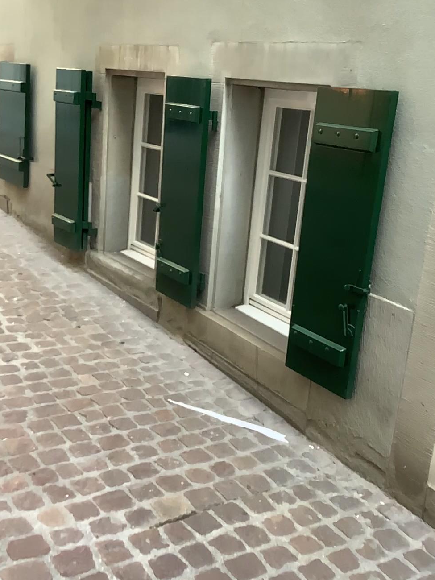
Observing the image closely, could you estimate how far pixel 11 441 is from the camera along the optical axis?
2441 mm

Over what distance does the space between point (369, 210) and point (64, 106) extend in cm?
265

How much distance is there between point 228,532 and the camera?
6.83 ft

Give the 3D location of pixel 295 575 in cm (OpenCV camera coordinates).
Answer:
(21, 78, 193)

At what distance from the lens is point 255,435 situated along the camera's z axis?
268 centimetres

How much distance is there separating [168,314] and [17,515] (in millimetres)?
1716

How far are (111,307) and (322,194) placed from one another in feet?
5.66

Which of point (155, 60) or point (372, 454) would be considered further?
point (155, 60)

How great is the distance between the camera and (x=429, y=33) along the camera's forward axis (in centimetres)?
211

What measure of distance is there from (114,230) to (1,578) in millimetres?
2734

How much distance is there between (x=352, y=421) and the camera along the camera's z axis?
8.17ft

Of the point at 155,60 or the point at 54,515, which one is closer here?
the point at 54,515

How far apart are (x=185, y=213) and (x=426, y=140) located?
1.52 meters

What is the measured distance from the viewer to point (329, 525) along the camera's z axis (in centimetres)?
217

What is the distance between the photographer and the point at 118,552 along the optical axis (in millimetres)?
1946

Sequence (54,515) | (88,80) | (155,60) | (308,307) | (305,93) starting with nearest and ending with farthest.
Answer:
1. (54,515)
2. (308,307)
3. (305,93)
4. (155,60)
5. (88,80)

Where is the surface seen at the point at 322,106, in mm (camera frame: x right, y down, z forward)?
(351, -611, 2401)

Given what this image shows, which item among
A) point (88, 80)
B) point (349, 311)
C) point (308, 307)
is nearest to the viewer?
point (349, 311)

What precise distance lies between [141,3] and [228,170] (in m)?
1.09

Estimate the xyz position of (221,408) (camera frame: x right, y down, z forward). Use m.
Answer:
(0.02, 0.48, 2.87)

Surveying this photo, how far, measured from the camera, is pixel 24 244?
15.8 ft

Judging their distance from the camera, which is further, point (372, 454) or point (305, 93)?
point (305, 93)

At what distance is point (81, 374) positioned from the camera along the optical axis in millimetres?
3026
